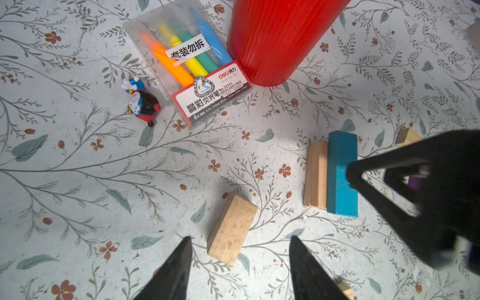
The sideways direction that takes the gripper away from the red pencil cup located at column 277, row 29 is left.
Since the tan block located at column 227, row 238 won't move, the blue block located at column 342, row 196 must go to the left in the image to meet it.
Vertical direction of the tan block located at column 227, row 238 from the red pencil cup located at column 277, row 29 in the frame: down
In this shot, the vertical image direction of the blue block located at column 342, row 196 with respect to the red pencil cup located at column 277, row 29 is down.
